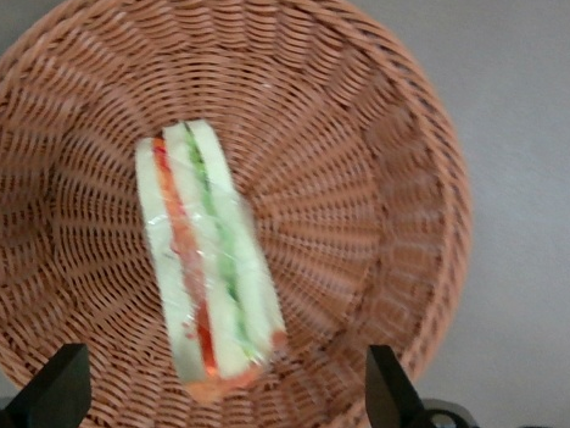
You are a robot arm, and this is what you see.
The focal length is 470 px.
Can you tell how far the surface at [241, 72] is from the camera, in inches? 11.3 in
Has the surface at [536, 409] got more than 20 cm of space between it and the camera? yes
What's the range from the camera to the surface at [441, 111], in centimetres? 25.2 cm
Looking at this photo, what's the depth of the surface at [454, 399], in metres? 0.344 m
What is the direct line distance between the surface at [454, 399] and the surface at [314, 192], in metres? 0.184 m
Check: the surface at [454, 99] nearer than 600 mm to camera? yes
